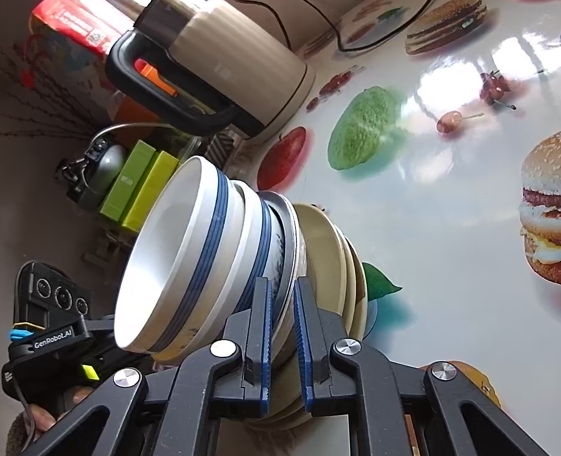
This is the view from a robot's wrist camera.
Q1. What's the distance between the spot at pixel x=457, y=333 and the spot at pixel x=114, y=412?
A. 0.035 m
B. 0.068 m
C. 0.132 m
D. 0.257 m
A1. C. 0.132 m

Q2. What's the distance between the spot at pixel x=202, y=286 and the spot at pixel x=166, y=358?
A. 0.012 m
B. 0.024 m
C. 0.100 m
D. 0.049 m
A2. D. 0.049 m

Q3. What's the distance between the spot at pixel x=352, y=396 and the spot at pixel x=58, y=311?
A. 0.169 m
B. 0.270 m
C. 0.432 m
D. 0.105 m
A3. B. 0.270 m

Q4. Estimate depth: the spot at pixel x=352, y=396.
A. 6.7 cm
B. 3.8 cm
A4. A. 6.7 cm

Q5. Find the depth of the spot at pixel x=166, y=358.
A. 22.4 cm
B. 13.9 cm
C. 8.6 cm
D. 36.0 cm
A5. B. 13.9 cm

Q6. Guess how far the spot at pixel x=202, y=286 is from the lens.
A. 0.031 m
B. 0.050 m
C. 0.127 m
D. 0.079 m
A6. C. 0.127 m

